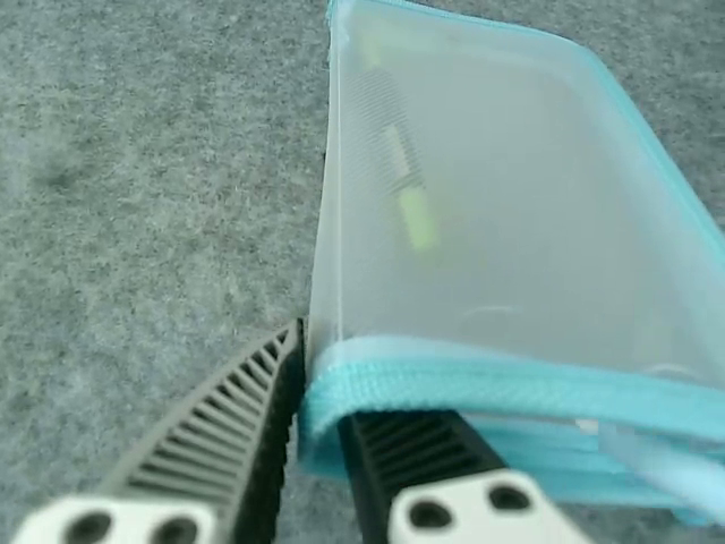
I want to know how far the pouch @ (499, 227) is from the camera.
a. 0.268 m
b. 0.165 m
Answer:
b.
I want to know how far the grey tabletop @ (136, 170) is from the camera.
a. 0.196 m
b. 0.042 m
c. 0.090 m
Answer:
a.
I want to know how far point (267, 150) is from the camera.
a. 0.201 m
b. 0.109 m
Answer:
a.
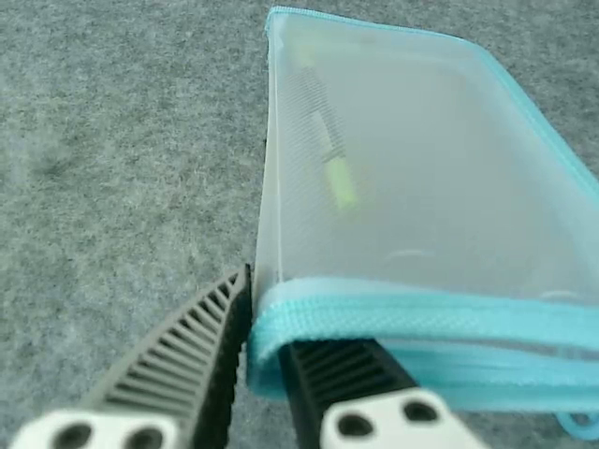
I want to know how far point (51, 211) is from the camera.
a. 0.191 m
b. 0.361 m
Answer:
a.
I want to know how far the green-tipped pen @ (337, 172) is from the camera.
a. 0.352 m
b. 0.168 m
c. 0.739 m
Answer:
b.
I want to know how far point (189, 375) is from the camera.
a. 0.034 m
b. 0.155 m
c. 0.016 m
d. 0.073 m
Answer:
d.
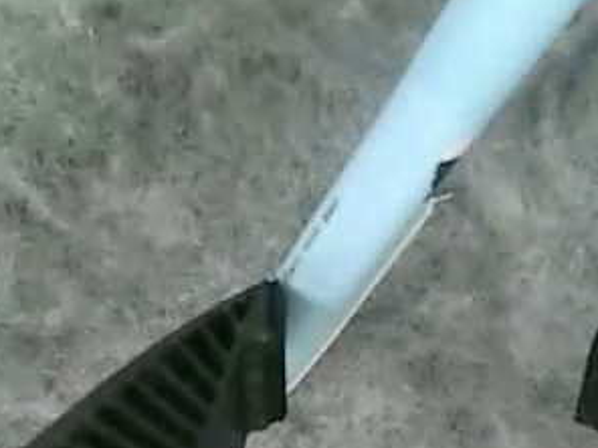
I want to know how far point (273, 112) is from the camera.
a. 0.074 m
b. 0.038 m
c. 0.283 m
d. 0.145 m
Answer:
d.
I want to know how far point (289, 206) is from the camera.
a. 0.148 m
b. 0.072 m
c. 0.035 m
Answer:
a.
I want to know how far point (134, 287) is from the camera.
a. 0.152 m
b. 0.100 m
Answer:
a.
